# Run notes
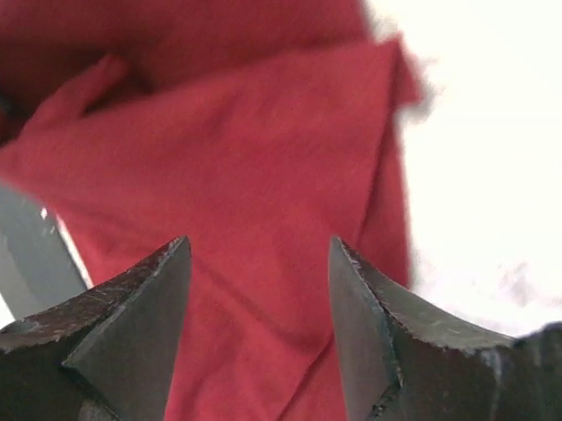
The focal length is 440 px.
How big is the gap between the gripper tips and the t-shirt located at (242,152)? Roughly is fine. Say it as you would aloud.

Sixty-two millimetres.

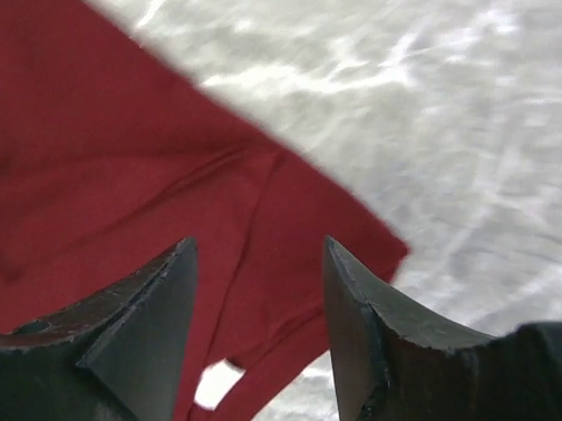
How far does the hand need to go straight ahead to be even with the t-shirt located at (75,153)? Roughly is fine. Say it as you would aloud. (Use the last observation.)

Eighty-three millimetres.

